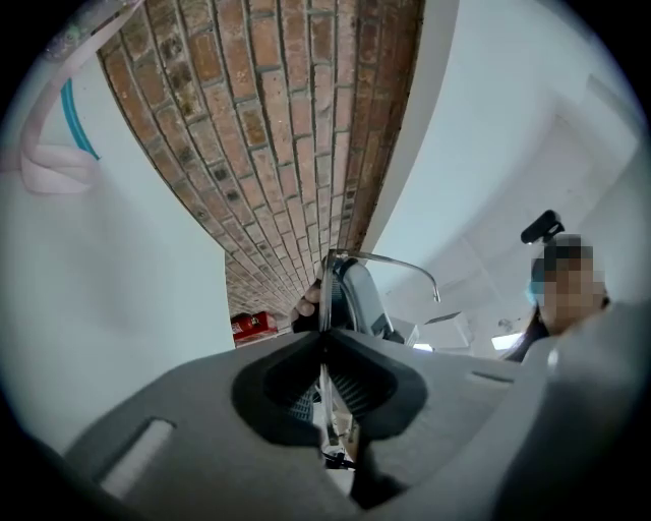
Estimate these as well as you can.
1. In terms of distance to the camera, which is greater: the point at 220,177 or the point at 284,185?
The point at 284,185.
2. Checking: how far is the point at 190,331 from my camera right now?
About 274 millimeters.
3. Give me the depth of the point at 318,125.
About 338 millimeters.
